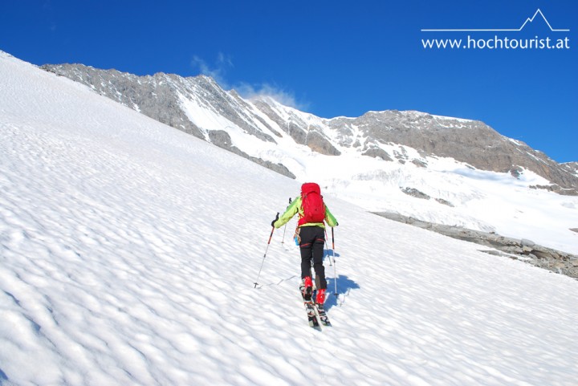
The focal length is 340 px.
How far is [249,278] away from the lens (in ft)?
23.6

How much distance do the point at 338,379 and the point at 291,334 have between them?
1044 mm

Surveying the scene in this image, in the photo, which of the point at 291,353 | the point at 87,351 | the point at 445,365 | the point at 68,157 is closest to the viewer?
the point at 87,351

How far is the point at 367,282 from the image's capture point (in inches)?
376

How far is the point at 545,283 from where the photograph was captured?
15.2m

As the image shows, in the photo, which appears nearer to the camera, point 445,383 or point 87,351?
point 87,351

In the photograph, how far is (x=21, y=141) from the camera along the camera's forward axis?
557 inches

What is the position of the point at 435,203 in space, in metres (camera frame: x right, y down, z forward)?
(26.18, 1.86, 61.59)

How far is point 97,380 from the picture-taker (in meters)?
2.97

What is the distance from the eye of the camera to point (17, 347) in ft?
9.73

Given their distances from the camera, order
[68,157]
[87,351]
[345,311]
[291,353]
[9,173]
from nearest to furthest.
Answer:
[87,351]
[291,353]
[345,311]
[9,173]
[68,157]

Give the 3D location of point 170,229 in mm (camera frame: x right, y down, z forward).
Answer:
(-3078, 939, 8961)

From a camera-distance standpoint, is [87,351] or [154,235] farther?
[154,235]

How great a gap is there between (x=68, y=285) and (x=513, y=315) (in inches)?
430

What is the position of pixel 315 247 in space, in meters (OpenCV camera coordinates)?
(0.50, 1.01, 6.39)

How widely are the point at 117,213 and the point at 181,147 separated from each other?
24.9 metres

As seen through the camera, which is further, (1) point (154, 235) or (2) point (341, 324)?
(1) point (154, 235)

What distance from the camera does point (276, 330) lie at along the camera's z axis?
5.17m

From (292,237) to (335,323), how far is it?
22.3 ft

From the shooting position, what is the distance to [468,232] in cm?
2630

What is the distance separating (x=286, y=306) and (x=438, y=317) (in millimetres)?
4100

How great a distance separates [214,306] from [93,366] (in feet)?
7.55

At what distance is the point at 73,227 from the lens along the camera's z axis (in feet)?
22.2
